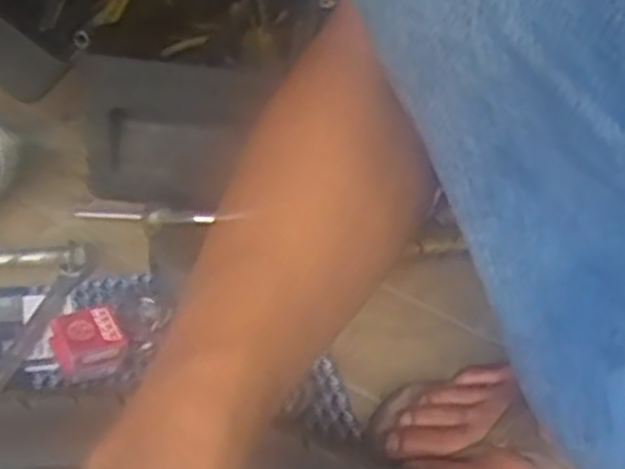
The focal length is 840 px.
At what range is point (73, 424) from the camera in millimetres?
402

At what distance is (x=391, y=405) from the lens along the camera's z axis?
0.517m

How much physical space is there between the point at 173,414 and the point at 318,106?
15.6 cm

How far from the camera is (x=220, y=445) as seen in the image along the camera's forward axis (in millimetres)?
269

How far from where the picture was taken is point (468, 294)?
59.7 centimetres

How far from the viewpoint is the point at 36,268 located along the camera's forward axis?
0.578 metres

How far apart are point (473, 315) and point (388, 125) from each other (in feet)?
0.867

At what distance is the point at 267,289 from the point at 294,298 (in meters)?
0.012

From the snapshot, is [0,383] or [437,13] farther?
[0,383]

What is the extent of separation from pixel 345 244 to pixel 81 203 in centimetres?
38.4

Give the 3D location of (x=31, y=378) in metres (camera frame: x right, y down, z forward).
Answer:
(-0.175, 0.090, 0.513)

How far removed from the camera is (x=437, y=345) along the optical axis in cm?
57.2

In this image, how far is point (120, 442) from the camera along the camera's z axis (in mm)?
271

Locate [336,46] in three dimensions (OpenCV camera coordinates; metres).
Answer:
(0.010, -0.084, 0.376)

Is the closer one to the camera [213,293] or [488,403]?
[213,293]

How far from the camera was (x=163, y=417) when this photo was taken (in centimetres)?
27.3

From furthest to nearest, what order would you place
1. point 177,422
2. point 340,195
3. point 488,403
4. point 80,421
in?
point 488,403 → point 80,421 → point 340,195 → point 177,422

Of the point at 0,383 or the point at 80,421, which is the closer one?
the point at 80,421

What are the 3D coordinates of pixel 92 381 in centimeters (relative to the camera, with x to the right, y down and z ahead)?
(-13.8, 9.2, 51.8)

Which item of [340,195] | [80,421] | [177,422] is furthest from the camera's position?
[80,421]

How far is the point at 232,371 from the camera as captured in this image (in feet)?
0.923

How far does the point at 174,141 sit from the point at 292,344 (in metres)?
0.375

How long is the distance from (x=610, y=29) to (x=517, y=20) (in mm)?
22
